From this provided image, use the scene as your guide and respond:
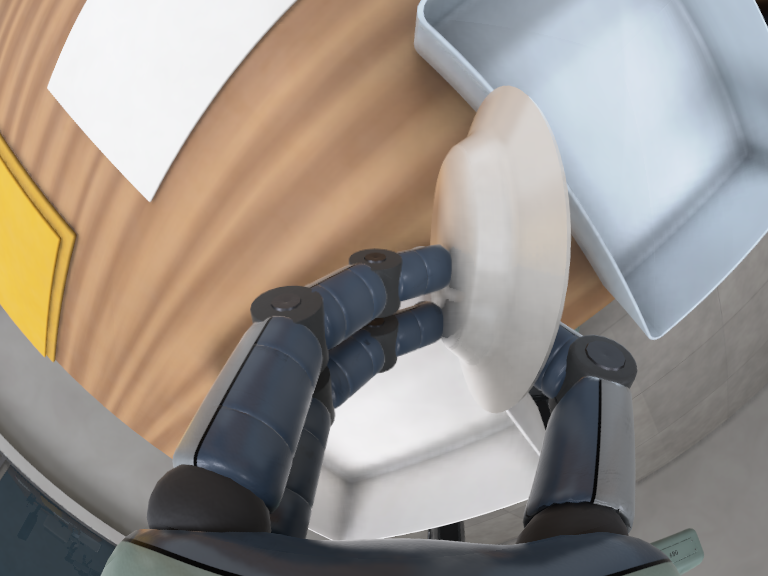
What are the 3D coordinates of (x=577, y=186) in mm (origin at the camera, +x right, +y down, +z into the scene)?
(158, -83, 244)

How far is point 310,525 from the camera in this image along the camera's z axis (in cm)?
35.8

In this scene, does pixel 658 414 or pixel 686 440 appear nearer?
pixel 658 414

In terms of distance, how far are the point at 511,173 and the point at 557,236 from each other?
24 millimetres

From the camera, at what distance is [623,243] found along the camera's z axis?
26.3 cm

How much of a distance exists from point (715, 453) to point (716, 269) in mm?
2862

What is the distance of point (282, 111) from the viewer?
0.770 ft

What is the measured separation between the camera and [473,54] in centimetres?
20.3

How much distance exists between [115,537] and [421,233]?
2.293m

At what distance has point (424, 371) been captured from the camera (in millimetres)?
346

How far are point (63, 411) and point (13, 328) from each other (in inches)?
27.63

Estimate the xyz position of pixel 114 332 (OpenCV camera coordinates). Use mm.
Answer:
(-364, 60, 364)

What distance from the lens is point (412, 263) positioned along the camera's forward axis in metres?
0.104

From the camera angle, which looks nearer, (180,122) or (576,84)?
(576,84)

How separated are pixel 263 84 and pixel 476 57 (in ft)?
0.530

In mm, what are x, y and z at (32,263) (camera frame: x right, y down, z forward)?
(-497, -35, 305)

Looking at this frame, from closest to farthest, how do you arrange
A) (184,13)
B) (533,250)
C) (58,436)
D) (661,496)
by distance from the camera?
1. (533,250)
2. (184,13)
3. (58,436)
4. (661,496)

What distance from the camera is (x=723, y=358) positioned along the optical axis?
1289 mm

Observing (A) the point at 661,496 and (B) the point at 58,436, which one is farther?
(A) the point at 661,496

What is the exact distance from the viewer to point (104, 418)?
1.663 metres

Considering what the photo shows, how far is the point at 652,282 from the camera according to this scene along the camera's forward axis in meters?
0.242

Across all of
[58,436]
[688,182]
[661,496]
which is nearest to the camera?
[688,182]

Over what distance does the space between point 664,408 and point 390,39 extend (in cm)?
227.3
